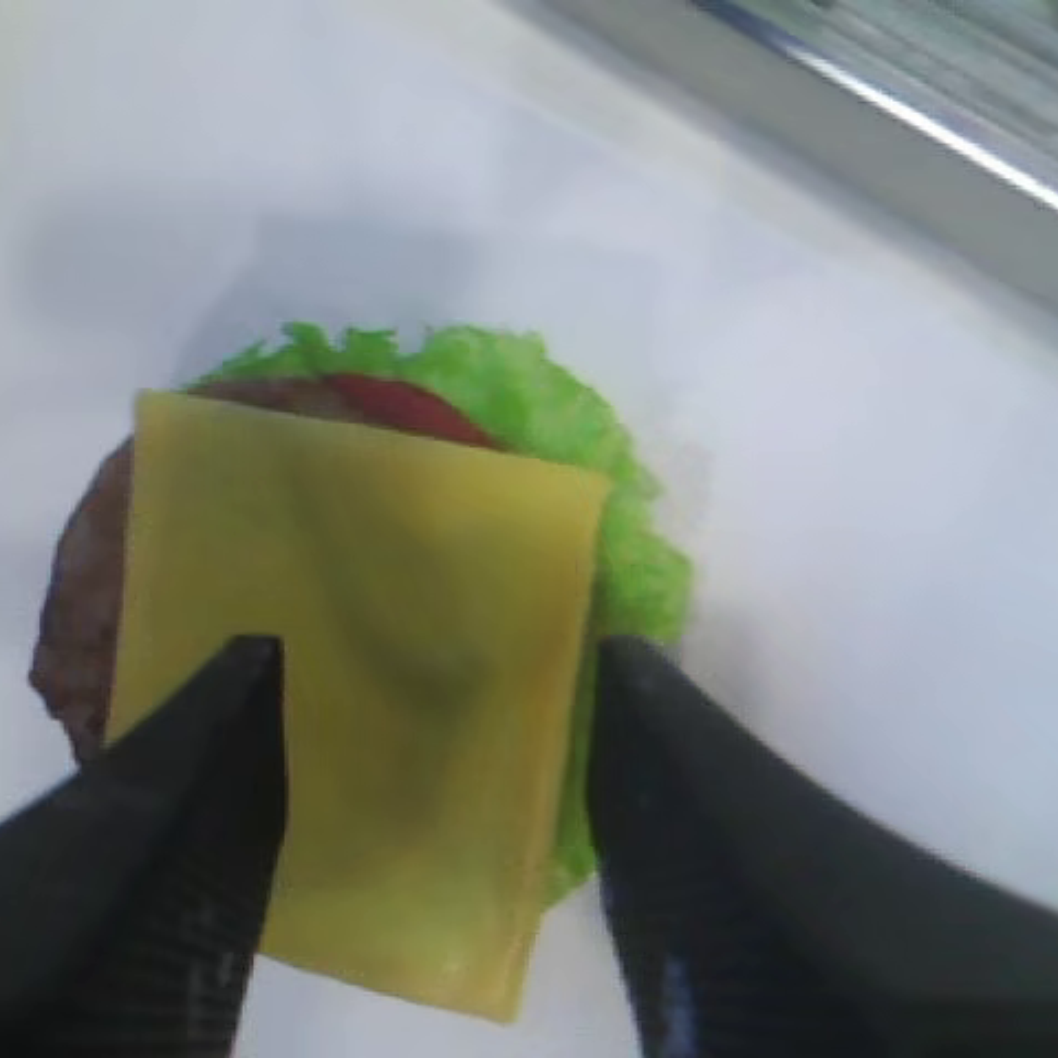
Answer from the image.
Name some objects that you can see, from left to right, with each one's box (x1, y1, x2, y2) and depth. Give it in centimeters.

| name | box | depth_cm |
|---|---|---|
| brown burger patty | [29, 377, 498, 760] | 19.9 |
| green lettuce leaf | [203, 322, 690, 902] | 18.5 |

